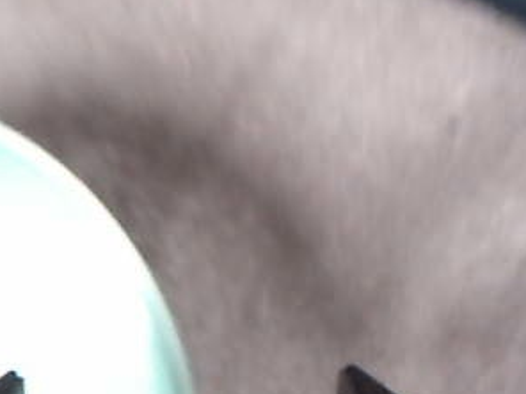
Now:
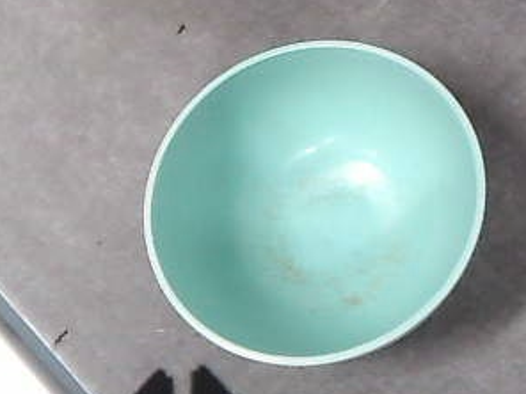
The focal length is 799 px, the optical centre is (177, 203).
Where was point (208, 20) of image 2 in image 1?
out of view
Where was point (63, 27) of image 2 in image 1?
out of view
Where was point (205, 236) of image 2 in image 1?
out of view
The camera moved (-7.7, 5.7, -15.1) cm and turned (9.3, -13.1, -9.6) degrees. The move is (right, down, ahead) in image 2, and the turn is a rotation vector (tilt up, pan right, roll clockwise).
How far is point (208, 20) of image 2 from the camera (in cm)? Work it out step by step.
Match in image 1: out of view, so can't triangulate
Depth by eye ≈ 38.5 cm
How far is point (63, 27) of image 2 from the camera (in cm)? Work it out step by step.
Match in image 1: out of view, so can't triangulate
Depth by eye ≈ 41.7 cm
